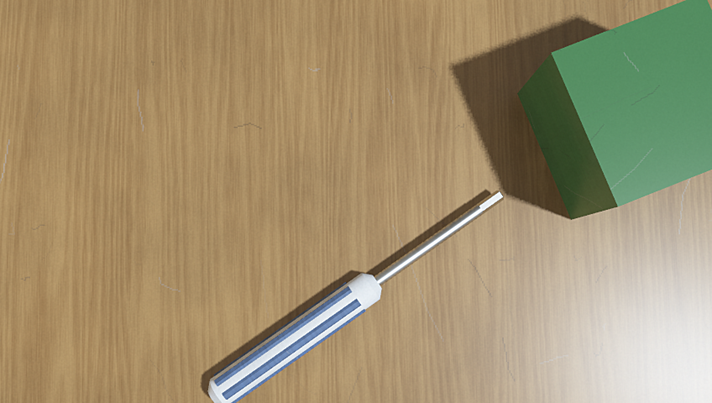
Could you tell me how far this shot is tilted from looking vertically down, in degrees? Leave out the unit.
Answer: 6
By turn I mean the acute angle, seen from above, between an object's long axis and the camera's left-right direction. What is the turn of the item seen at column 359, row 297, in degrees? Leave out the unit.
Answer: 35
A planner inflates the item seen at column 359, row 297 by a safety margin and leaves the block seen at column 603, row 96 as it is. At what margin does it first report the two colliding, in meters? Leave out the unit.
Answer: 0.02
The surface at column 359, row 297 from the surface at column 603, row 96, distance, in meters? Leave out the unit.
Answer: 0.11
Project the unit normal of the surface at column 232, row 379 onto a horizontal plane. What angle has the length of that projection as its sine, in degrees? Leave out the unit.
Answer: 7
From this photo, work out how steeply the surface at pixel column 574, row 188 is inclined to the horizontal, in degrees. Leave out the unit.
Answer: 90
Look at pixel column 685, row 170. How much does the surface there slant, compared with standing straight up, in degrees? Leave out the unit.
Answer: 90
